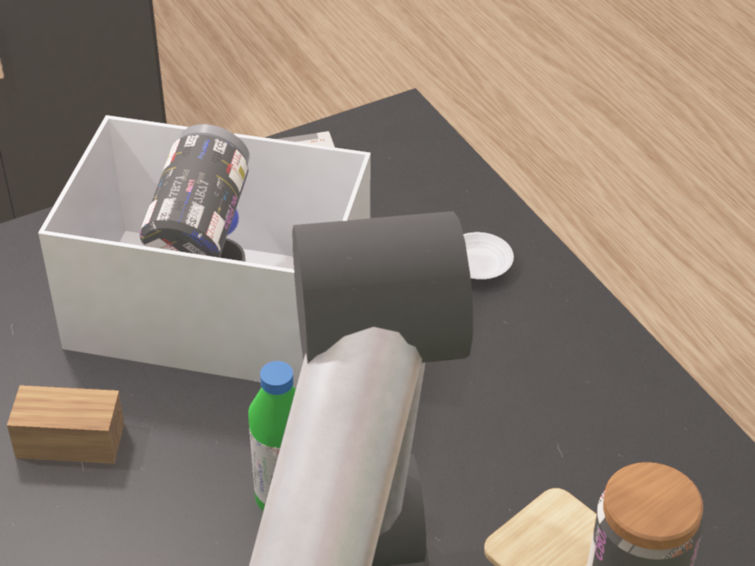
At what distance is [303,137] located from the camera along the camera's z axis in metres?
1.818

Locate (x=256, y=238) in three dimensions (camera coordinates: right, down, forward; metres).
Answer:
(-0.140, -0.052, 1.692)

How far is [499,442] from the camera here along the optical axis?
4.929 feet

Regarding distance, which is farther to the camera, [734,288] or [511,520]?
[734,288]

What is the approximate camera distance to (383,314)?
918 mm

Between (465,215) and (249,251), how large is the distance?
0.265 metres

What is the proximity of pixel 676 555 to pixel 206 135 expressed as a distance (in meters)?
0.711

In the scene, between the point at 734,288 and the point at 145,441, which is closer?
the point at 145,441

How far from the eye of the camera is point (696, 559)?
1.399 m

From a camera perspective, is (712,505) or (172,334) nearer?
(712,505)

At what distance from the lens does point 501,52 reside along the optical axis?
3441 millimetres

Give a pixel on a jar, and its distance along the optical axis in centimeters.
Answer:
(197, 192), 148.1 centimeters

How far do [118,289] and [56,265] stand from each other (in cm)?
6.8

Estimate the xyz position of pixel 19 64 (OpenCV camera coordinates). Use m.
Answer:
(-0.664, -0.404, 2.704)

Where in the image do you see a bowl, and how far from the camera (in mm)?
[487,255], 1702 mm

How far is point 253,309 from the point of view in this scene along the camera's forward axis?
1.486 meters

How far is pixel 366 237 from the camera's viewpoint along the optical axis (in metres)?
0.933

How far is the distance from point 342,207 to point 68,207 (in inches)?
11.85

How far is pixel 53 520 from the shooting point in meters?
1.428
